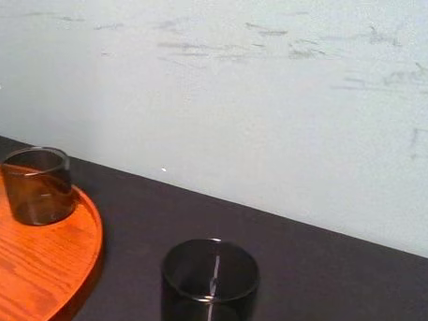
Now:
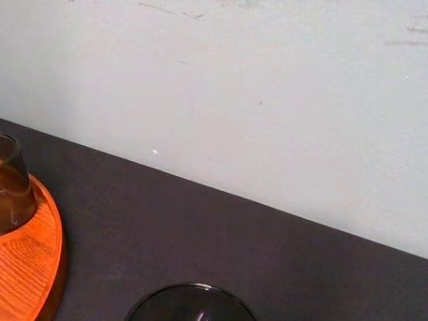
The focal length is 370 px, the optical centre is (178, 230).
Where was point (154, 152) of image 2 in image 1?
[164, 170]
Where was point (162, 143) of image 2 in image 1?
[172, 162]
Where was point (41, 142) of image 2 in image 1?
[70, 163]
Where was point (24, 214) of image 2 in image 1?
[67, 210]
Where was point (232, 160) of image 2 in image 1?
[227, 174]
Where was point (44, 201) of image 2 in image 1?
[81, 202]
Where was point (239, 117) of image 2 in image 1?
[232, 140]
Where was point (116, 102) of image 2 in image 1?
[136, 130]
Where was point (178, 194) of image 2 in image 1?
[185, 200]
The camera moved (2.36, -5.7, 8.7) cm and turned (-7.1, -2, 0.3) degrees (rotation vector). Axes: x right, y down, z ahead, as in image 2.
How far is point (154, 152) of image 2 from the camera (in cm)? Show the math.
Same point in image 1: (164, 170)
Lens distortion: small
Corrected for the turn = (164, 170) rotated by (7.1, 2, -0.3) degrees = (176, 122)
Parallax in y = 122 − 152 = -30 px
Pixels from centre = 122 − 230 = -108 px
Depth = (focal length × move down − pixels from centre × move ahead) ÷ parallax = (370 × (-5.7) − (-108) × 8.7) ÷ (-30) = (-2109 − (-939.6)) ÷ (-30) = -1169.4 ÷ (-30) = 39.0 cm
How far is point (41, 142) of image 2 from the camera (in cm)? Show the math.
Same point in image 1: (70, 163)
Lens distortion: small
Corrected for the turn = (70, 163) rotated by (7.1, 2, -0.3) degrees = (80, 116)
Parallax in x = 80 − 41 = 39 px
Pixels from centre = 80 − 178 = -98 px
Depth = (focal length × move right − pixels from centre × move ahead) ÷ parallax = (370 × 2.36 − (-98) × 8.7) ÷ 39 = (873.2 − (-852.6)) ÷ 39 = 1725.8 ÷ 39 = 44.3 cm
